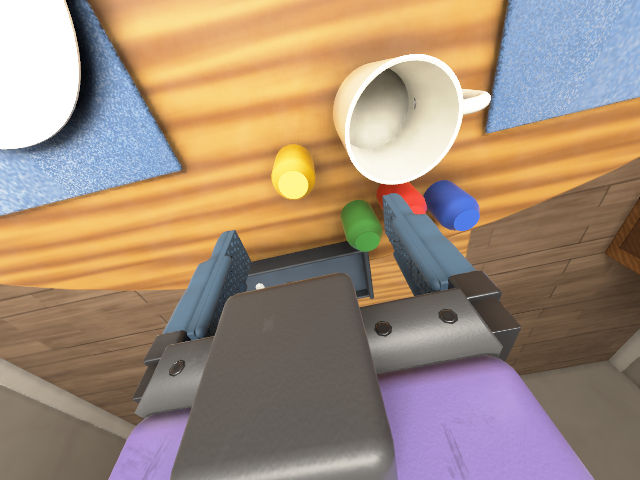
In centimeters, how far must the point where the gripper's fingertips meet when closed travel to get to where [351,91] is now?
10.5

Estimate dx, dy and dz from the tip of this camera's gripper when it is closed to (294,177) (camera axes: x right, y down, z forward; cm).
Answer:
(-1.8, -5.1, 6.1)

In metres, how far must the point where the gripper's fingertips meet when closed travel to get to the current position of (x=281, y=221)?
0.166

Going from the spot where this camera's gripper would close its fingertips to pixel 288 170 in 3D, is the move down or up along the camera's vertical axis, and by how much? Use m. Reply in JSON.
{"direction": "up", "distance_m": 0.057}

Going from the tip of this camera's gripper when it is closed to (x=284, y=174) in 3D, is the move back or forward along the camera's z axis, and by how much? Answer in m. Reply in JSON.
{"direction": "forward", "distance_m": 0.058}

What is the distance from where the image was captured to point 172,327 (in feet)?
0.315

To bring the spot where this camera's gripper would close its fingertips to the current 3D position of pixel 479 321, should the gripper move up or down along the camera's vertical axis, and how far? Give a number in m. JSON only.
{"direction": "down", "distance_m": 0.028}

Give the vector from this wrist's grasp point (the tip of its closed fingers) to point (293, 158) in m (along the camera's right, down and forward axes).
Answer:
(-0.020, -0.070, 0.064)

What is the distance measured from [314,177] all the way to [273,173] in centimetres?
4.0

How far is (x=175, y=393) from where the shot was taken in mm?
64

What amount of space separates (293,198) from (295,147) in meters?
0.060

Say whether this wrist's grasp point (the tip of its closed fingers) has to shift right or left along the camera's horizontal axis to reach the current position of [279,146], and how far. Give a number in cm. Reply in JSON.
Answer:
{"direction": "left", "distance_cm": 3.9}

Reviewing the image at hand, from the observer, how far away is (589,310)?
190.3 centimetres

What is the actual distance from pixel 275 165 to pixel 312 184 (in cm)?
3.9

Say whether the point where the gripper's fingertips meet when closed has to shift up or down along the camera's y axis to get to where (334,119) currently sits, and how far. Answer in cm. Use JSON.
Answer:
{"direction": "up", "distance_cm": 11.1}

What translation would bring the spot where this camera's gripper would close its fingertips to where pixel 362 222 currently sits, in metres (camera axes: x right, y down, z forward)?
(0.053, -0.013, 0.107)

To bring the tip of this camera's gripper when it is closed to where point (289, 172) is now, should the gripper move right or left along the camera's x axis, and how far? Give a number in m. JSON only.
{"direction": "left", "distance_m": 0.023}

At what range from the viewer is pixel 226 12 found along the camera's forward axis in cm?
19.7

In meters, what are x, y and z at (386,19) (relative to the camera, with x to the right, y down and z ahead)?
(0.058, -0.192, 0.207)

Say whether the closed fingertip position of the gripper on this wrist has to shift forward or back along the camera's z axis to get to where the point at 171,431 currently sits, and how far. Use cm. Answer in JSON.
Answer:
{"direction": "back", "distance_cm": 10.2}
